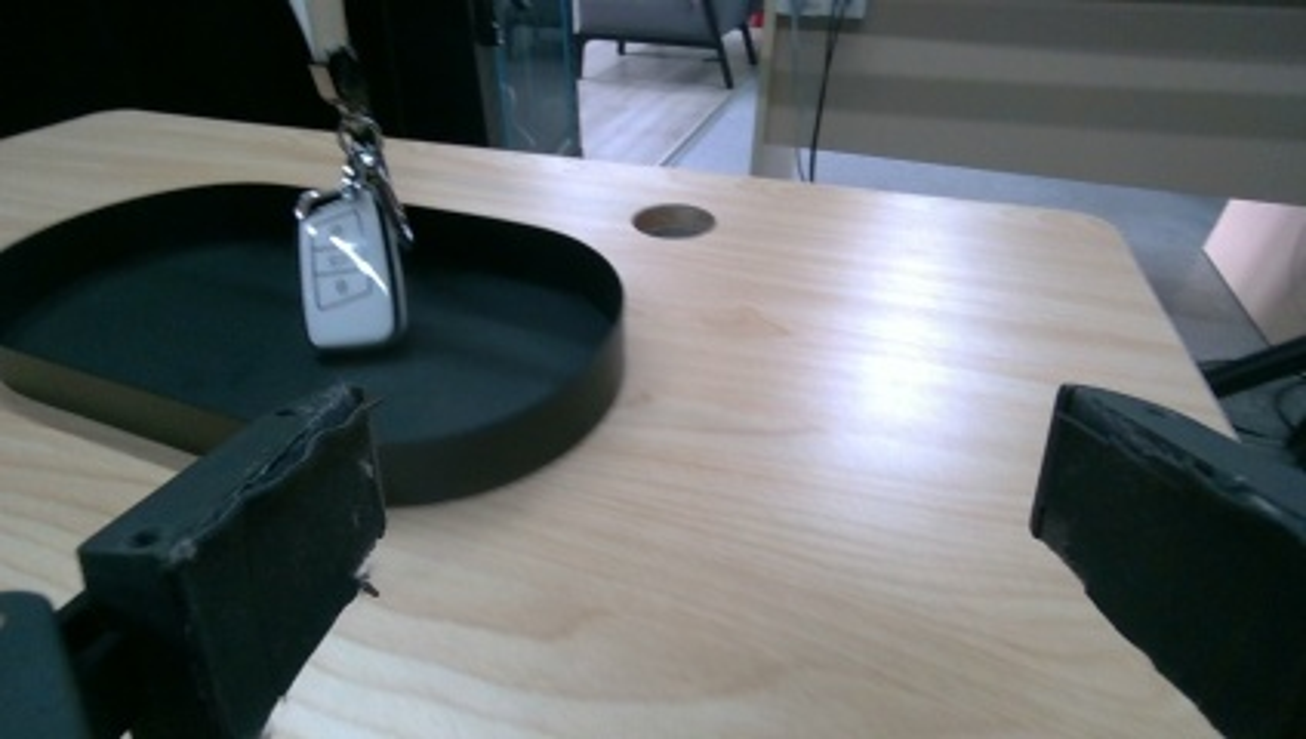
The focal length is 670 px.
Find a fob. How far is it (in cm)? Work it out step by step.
Pixel: (352, 278)
Edge pixels: (340, 191), (359, 347)
Size in pixels = sqrt((359 - 340)^2 + (347 - 191)^2) = 157 px
Real size ≈ 6.6 cm
Distance from the camera = focal length * real size / size in pixels = 670 * 6.6 / 157 = 28.2 cm
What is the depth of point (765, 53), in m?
1.374
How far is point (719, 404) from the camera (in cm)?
26.2
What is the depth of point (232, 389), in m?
0.269
